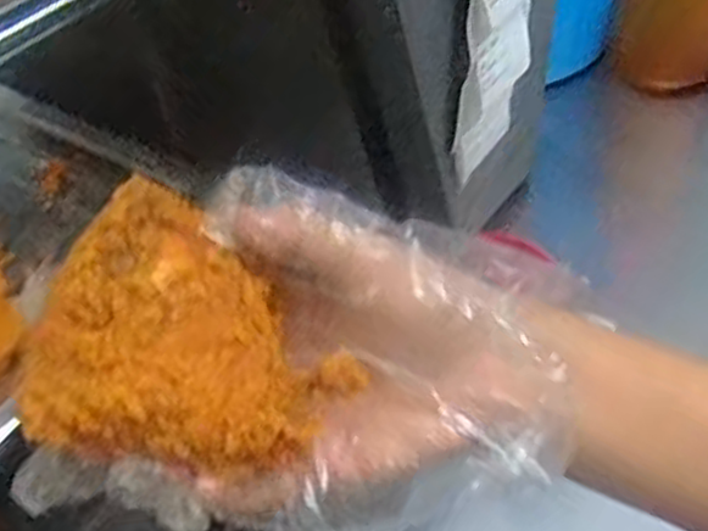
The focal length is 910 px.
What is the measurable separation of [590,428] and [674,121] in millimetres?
584

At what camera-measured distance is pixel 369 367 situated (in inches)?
11.75

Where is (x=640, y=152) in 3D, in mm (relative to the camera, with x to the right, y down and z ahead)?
(273, -107, 847)

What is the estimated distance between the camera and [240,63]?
469 millimetres

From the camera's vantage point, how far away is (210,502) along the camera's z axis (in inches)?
11.27

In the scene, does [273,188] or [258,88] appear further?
[258,88]

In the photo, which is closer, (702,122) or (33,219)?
(33,219)

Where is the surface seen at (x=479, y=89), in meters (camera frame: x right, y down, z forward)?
(0.073, -0.103, 0.527)

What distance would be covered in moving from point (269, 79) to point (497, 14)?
137mm

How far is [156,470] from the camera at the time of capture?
0.285 metres

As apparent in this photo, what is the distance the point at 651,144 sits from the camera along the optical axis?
0.839 meters

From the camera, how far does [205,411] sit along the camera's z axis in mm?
275

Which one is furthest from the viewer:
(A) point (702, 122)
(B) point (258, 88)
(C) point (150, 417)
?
(A) point (702, 122)

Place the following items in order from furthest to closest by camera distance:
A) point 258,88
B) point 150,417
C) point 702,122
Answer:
point 702,122, point 258,88, point 150,417

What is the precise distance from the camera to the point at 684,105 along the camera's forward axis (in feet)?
2.627

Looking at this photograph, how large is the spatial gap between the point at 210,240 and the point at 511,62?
325 mm

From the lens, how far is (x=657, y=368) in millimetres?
317

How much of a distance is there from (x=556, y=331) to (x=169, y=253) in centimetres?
13.2

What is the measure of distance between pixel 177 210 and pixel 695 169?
0.683 metres

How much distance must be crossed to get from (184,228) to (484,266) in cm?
10.0

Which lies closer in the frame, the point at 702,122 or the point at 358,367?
the point at 358,367

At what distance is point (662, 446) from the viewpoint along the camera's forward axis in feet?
1.010

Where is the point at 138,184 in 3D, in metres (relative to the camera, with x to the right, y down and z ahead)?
(-0.066, -0.025, 0.283)
